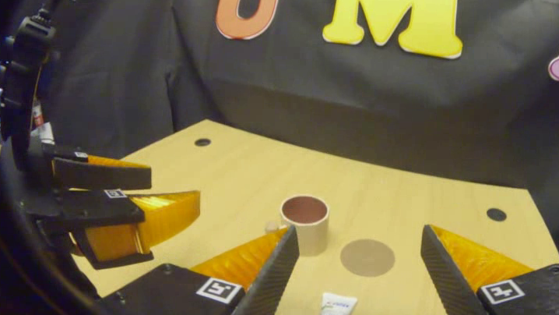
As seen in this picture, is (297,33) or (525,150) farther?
(297,33)

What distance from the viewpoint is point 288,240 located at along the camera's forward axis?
0.141 meters

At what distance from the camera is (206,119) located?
102.6cm

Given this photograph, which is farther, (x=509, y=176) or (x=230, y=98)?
(x=230, y=98)

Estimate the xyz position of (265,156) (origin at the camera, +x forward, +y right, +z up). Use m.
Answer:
(0.736, -0.041, 0.003)

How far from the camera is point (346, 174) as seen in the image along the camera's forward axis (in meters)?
0.628

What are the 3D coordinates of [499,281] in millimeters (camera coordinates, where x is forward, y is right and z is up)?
(58, 77, -63)

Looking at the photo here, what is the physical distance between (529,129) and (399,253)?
0.450 m

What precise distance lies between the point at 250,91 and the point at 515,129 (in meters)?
0.796

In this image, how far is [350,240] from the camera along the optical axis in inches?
15.76

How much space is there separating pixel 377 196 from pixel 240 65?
638mm

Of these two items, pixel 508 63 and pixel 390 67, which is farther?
pixel 390 67

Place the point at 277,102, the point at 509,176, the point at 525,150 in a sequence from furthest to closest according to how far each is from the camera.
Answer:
1. the point at 277,102
2. the point at 509,176
3. the point at 525,150

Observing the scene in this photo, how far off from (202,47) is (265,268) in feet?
3.189

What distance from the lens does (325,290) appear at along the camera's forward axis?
31.4 cm

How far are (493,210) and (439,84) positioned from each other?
1.245 feet

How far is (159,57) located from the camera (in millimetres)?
943

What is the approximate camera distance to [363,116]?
2.013 ft

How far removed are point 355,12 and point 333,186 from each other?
498mm

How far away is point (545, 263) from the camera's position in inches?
8.98

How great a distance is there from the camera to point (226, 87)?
87.3 cm

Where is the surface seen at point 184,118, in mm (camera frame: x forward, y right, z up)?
(1134, -474, 189)

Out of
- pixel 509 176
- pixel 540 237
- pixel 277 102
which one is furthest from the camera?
pixel 277 102
